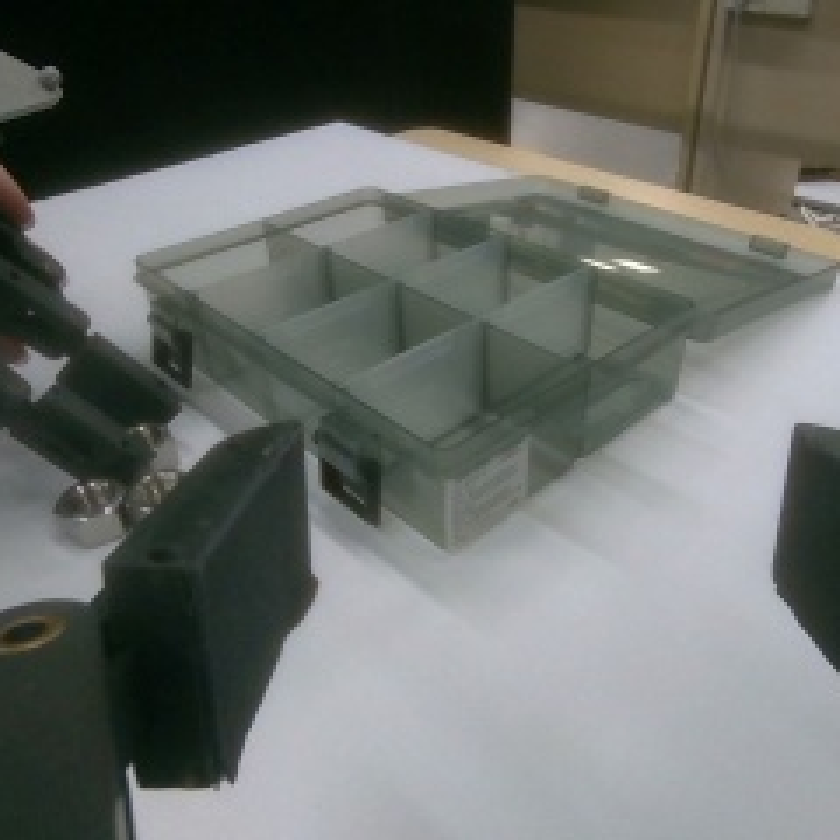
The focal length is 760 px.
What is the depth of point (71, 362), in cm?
26.5
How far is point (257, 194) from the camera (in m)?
0.496
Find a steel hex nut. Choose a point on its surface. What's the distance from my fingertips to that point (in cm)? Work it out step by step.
Where the fingertips would meet: at (534, 465), depth ≈ 11.2 cm
Steel hex nut: at (85, 509), depth ≈ 24.1 cm
Ahead = object depth − fingertip depth = 24.1 − 11.2 = 12.9 cm
Right of the fingertips ≈ -13.2 cm
Down from the fingertips ≈ 2.2 cm
Total distance = √(ahead² + right² + down²) = √(12.9² + (-13.2)² + 2.2²) = 18.6 cm
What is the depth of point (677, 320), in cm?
27.2
